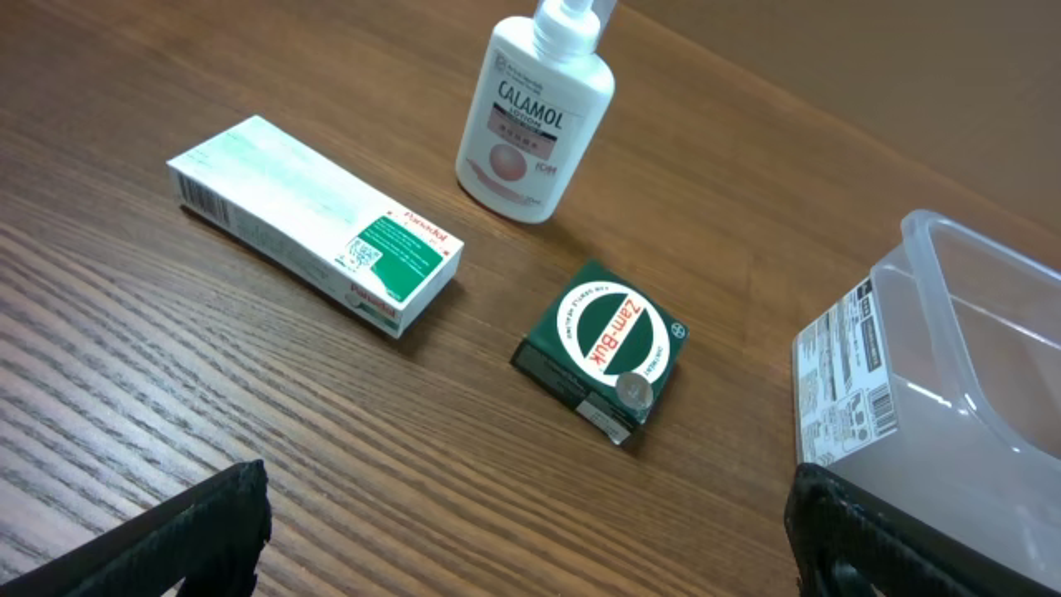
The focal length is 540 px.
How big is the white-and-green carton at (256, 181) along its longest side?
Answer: 4.8 inches
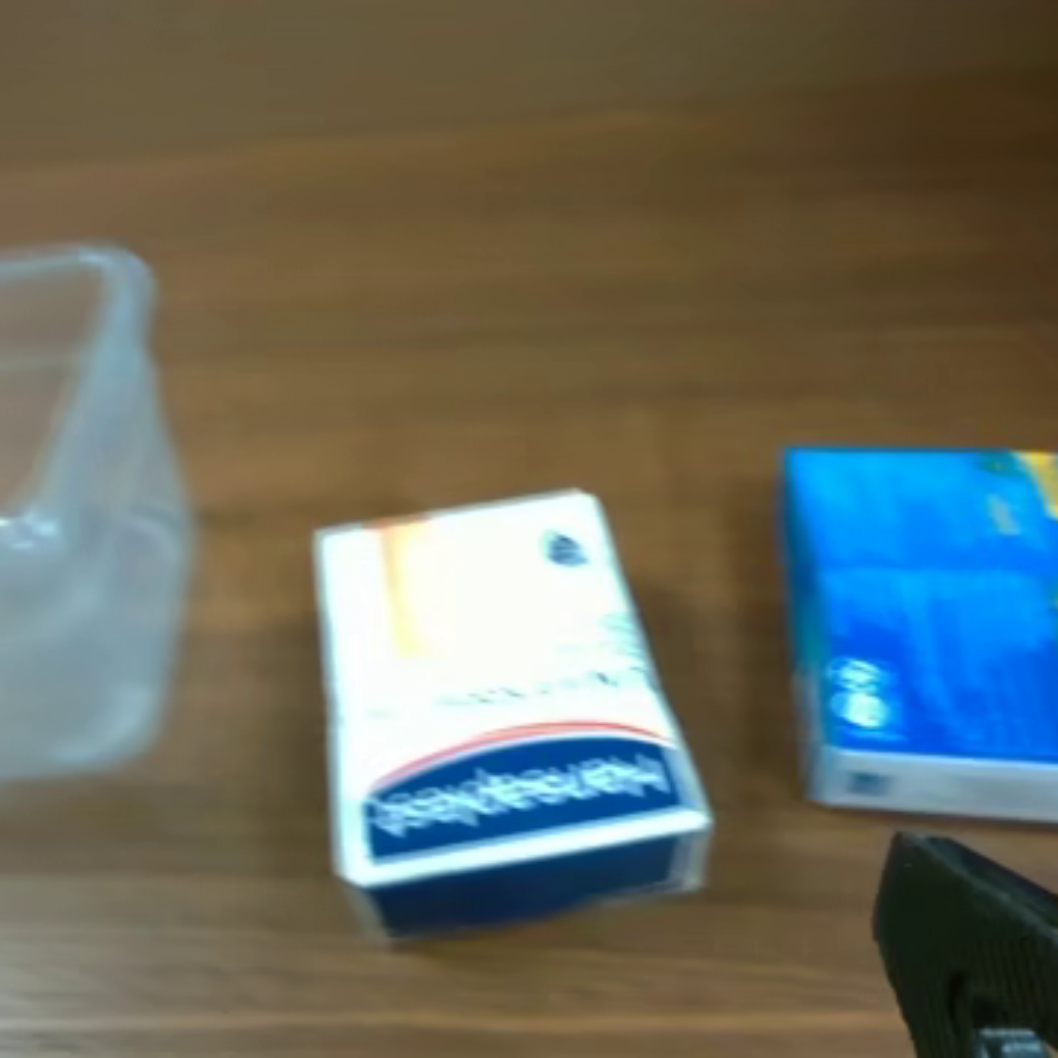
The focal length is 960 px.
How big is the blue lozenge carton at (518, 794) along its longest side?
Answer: 4.4 inches
